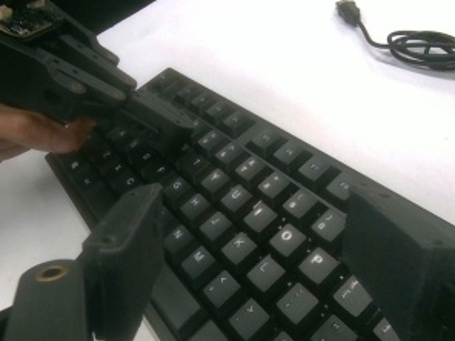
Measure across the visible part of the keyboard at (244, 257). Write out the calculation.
True size ~ 12.8 cm
Opposite edges: (148, 318), (368, 179)
Apparent size = sqrt((368 - 148)**2 + (318 - 179)**2) = 260 px
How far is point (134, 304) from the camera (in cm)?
7.4
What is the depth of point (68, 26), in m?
0.20
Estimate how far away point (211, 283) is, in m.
0.16
